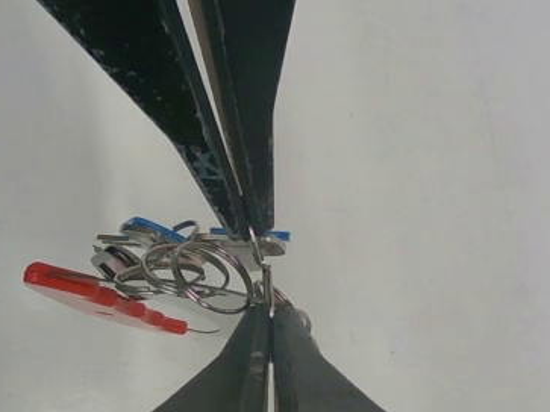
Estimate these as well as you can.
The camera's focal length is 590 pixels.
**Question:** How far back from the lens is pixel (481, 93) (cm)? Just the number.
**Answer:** 52.5

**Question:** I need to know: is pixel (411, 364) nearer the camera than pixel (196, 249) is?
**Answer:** Nope.

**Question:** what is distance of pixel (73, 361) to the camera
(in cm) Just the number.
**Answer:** 34.9

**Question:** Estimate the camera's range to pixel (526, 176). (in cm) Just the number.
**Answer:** 53.0

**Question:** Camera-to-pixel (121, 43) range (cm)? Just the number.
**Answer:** 9.1

